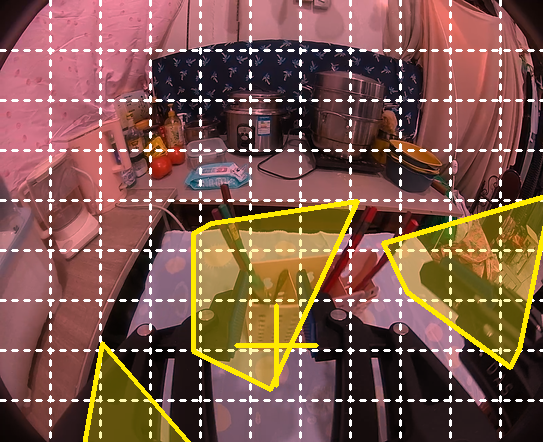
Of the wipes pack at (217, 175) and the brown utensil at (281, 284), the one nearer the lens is the brown utensil.
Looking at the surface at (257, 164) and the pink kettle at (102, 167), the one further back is the surface at (257, 164).
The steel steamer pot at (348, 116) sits 62 centimeters from the camera.
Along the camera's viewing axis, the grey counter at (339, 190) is 64 centimeters out.
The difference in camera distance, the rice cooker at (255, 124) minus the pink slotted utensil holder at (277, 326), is 49 centimeters.
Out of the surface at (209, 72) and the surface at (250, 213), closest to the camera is the surface at (250, 213).
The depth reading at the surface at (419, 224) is 80 centimeters.
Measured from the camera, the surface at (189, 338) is 6 centimeters away.
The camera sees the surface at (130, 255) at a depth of 36 centimeters.
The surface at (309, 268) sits 27 centimeters from the camera.
